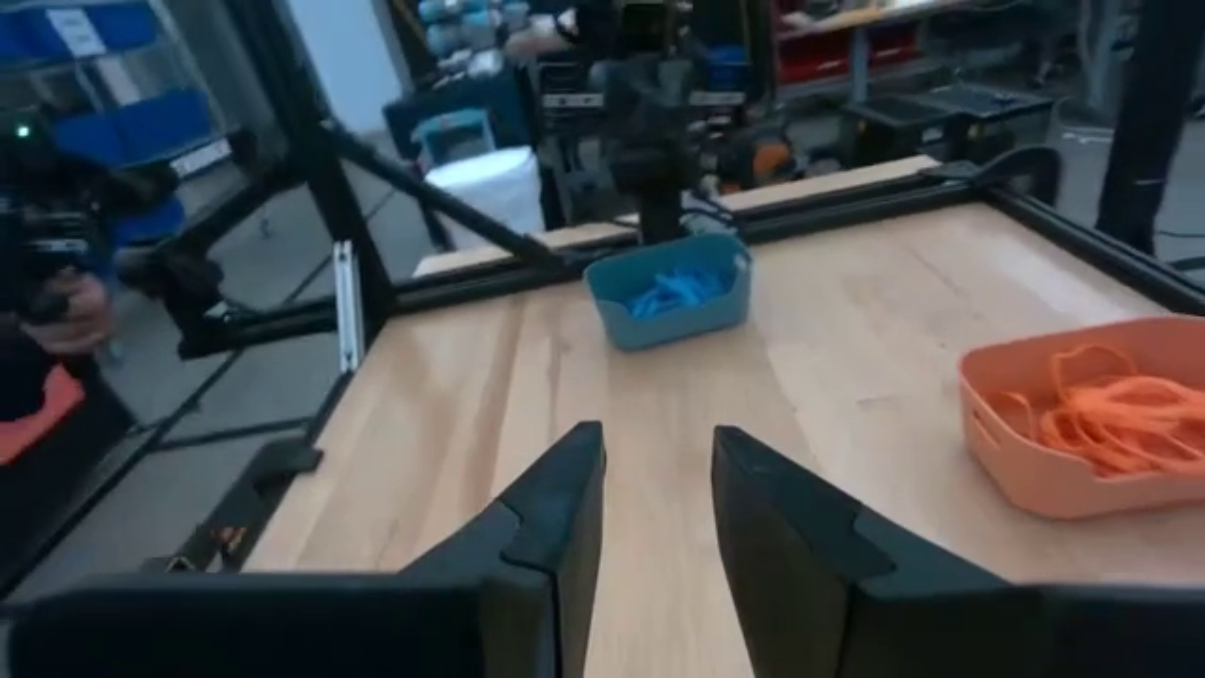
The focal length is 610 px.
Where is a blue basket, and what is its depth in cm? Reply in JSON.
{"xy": [622, 275], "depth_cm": 62.3}
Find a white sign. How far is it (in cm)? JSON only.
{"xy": [81, 29], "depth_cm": 372.8}
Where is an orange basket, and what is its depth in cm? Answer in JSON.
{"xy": [1047, 481], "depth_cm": 31.9}
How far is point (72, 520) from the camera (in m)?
2.057
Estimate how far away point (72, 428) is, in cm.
219.4
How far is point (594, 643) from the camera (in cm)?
33.6
